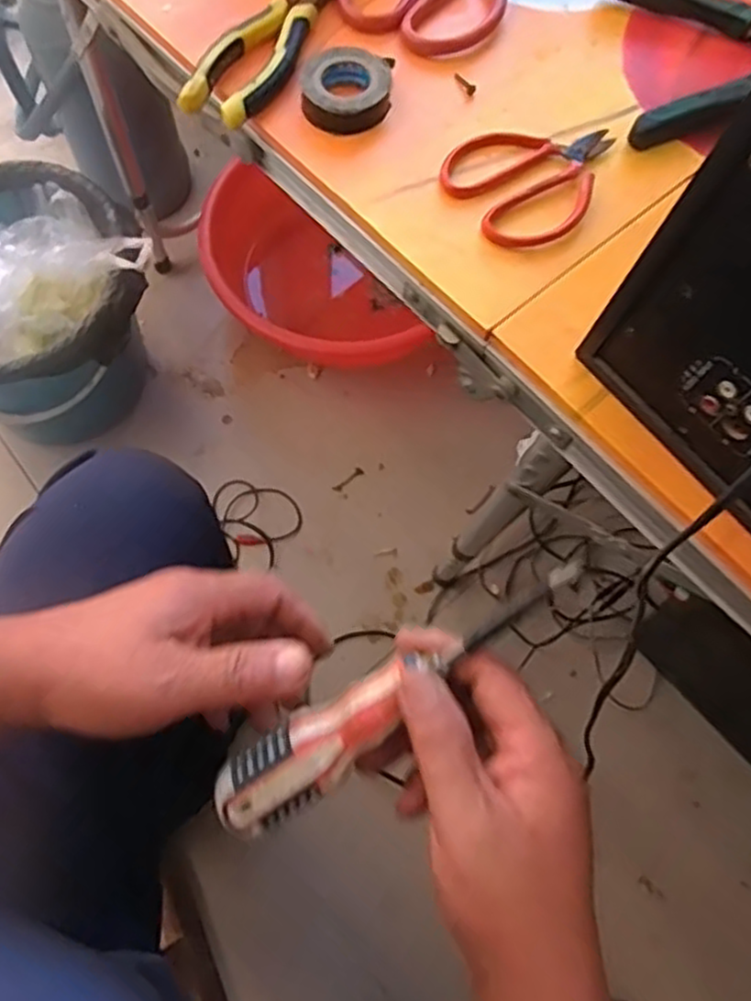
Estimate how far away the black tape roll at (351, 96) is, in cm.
45.0
